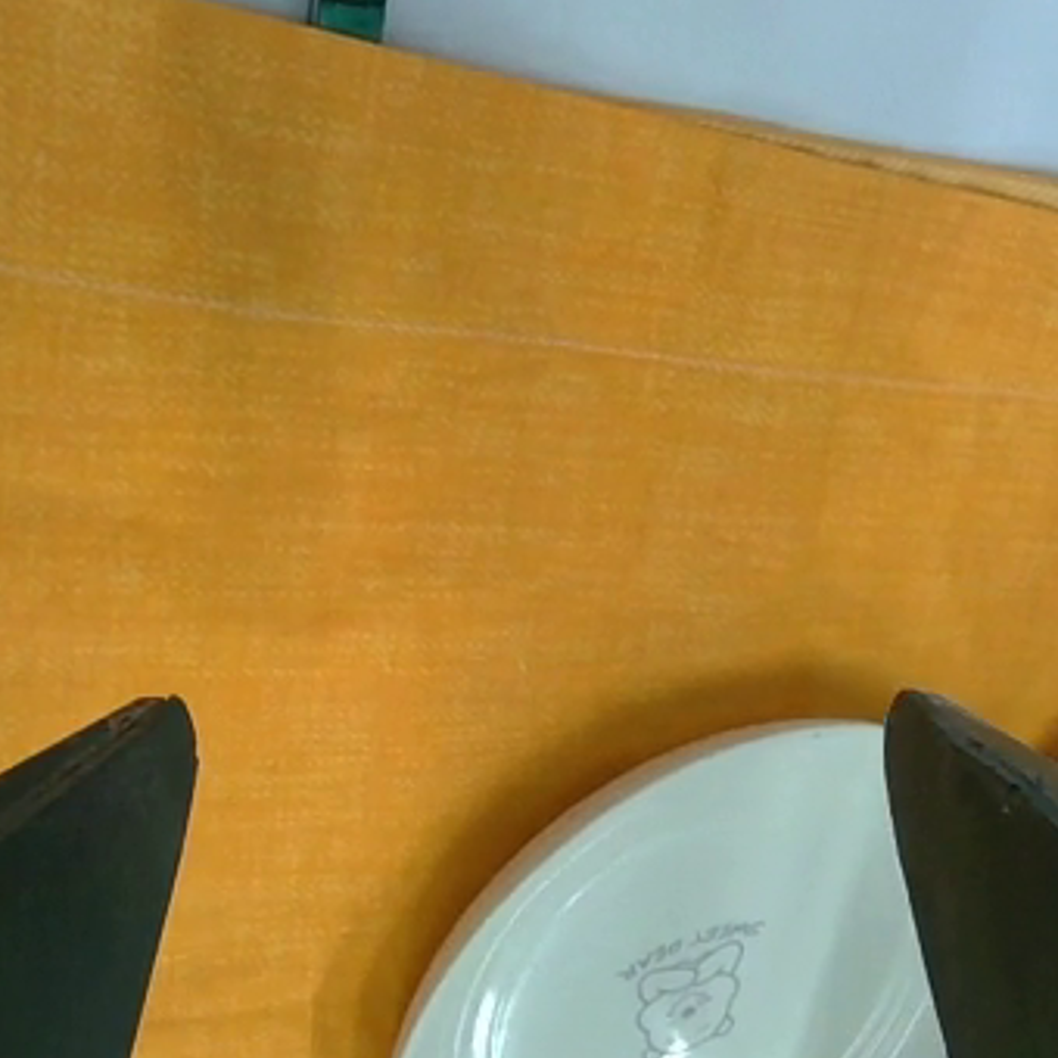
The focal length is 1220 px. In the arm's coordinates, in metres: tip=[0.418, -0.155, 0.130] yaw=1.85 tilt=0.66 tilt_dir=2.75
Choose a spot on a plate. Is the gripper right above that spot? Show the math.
Plate: pixel (698, 1040)
Spot straight below the gripper: (302, 494)
Offset right in the picture ≈ 0.105 m
Offset up in the picture ≈ -0.183 m
Picture right, in the arm's axes = (cos(yaw), sin(yaw)) = (cos(1.85), sin(1.85)) = (-0.276, 0.961)
Picture up, in the arm's axes = (-sin(yaw), cos(yaw)) = (-0.961, -0.276)
Move = offset right × picture right + offset up × picture up = 0.105 × (-0.276, 0.961) + (-0.183) × (-0.961, -0.276) = (0.147, 0.151) m
Goal = tip + move = (0.418, -0.155) + (0.147, 0.151) = (0.565, -0.004) m
Length of the move = √(0.147² + 0.151²) = 0.211 m
Lined up (within 0.02 m)? 0.211 ≥ 0.02, so no
